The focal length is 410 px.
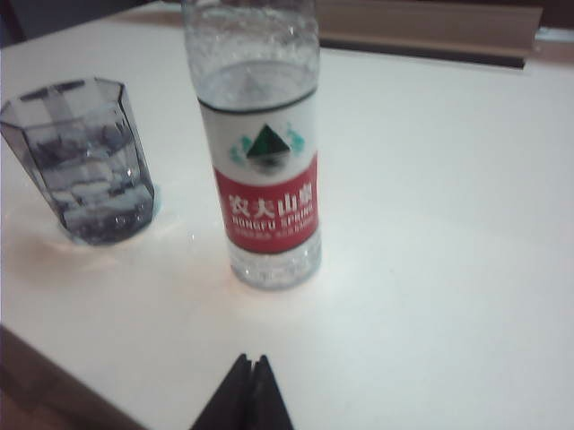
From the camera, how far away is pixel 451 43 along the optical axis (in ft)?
2.016

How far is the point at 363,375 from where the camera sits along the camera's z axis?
0.684ft

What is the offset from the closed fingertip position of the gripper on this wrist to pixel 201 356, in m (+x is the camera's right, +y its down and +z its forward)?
(-0.041, 0.041, 0.130)

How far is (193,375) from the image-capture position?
0.216 meters

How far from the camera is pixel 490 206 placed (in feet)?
1.003

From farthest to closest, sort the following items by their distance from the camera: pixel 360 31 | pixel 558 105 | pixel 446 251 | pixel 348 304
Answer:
pixel 360 31
pixel 558 105
pixel 446 251
pixel 348 304

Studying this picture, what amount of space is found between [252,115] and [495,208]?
217 mm

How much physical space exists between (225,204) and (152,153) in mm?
236

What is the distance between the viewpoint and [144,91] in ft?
1.828

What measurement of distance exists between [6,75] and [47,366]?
2.084 ft

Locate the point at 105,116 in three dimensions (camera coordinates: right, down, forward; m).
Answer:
(-0.119, -0.062, 0.262)

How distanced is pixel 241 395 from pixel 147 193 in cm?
25.8

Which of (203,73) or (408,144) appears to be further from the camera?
(408,144)

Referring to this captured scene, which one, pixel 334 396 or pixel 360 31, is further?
pixel 360 31

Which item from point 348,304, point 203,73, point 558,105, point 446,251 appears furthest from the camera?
point 558,105

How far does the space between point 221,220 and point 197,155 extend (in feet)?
0.376

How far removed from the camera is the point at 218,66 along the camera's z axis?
16.4 cm

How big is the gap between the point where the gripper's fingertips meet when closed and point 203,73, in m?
0.121

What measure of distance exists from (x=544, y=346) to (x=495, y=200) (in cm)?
12.8

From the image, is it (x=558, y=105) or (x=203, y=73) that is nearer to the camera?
(x=203, y=73)

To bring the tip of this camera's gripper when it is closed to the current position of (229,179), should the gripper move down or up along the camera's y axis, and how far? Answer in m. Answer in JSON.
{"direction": "up", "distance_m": 0.054}

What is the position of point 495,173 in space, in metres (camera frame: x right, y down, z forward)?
(0.168, -0.033, 0.339)

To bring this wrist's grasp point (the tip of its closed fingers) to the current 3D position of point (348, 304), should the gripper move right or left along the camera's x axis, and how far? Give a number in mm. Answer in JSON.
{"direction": "right", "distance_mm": 43}

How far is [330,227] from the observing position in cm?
30.2

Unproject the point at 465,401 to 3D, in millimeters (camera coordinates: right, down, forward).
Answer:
(82, 89, 194)

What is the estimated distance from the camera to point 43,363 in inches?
9.37

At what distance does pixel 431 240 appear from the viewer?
28.2cm
